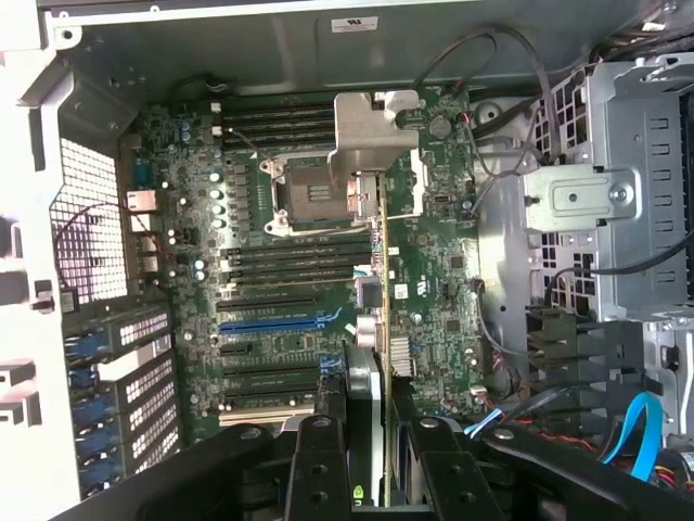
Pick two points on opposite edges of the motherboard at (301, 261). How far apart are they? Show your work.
Real size ≈ 29.6 cm
Opposite edges: (151, 275), (476, 245)
Apparent size = sqrt((476 - 151)^2 + (275 - 245)^2) = 326 px
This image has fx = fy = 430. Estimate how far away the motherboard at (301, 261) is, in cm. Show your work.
Depth = focal length * real size / apparent size = 430 * 29.6 / 326 = 39.0 cm
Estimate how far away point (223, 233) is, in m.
0.387
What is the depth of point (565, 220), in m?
0.314
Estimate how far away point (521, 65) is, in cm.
35.9
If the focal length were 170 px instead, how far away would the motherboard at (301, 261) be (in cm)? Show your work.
Depth = focal length * real size / apparent size = 170 * 29.6 / 326 = 15.4 cm
